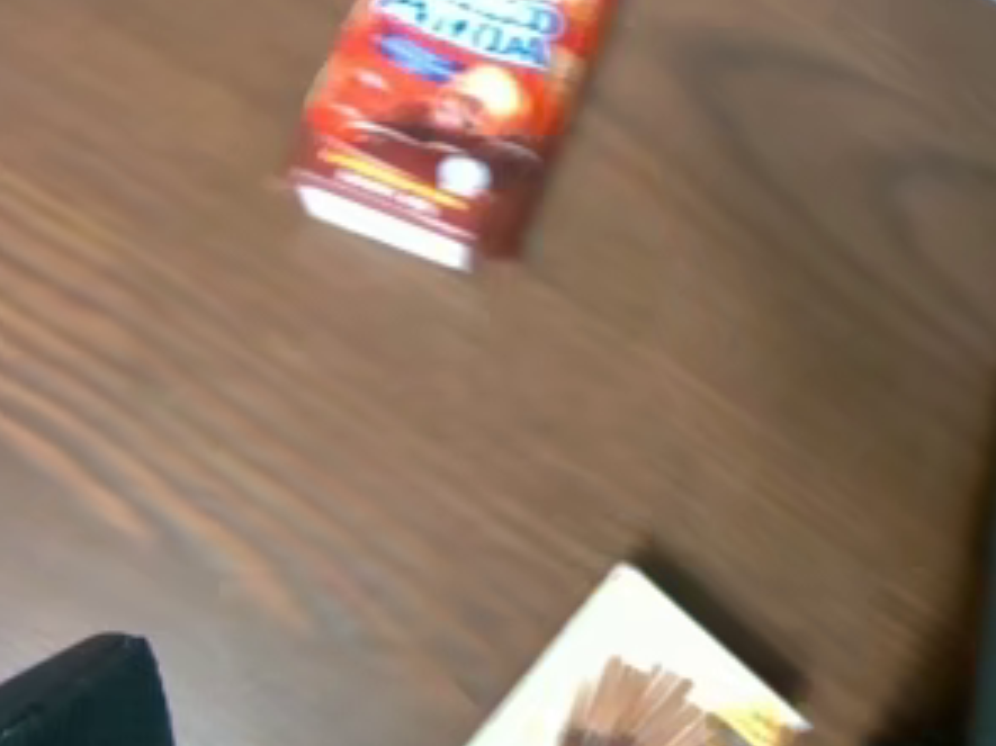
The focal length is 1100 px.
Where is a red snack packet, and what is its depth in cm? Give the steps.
Position in the image: (454, 72)
Edge pixels: (351, 14), (571, 99)
Span in the image = √((571 - 351)² + (99 - 14)²) = 236 px
Actual span ≈ 7.9 cm
Distance from the camera = focal length · actual span / span in the image = 1100 · 7.9 / 236 = 36.8 cm
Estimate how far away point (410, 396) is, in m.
0.38
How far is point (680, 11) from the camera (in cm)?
43.8
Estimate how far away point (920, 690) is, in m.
0.38
